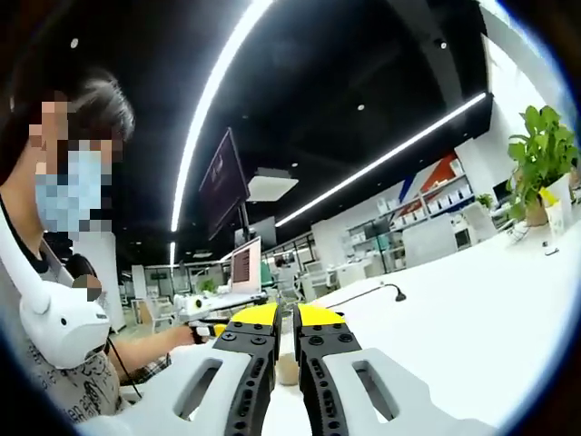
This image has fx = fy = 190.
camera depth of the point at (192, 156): 87.4 inches
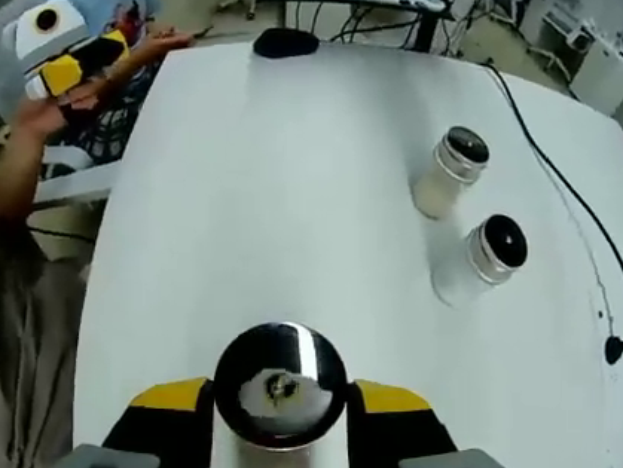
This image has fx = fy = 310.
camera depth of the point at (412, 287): 10.5 inches
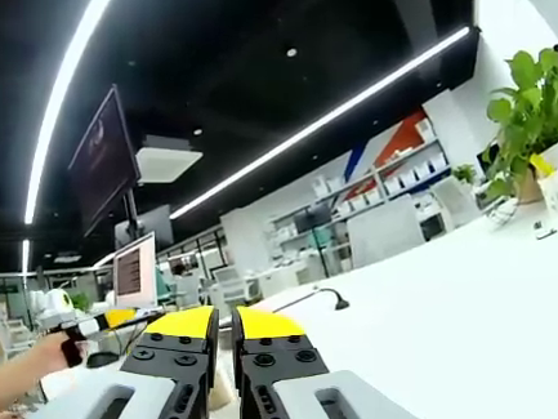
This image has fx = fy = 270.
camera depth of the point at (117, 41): 68.6 inches
